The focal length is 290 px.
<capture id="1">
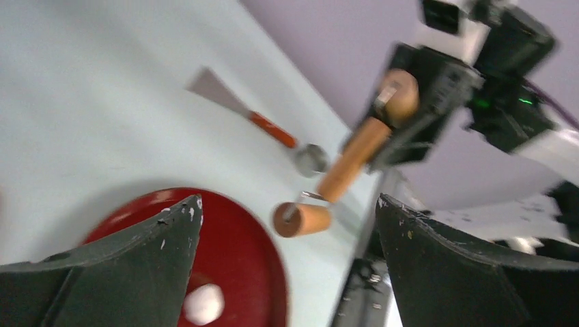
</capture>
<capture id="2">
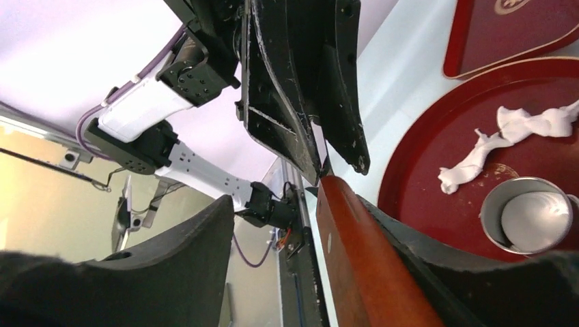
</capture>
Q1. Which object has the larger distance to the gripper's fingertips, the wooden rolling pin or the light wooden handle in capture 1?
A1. The light wooden handle.

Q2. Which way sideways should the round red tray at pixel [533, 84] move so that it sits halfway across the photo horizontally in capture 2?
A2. Left.

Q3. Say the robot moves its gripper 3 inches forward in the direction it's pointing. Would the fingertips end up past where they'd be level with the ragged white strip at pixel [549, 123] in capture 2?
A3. No.

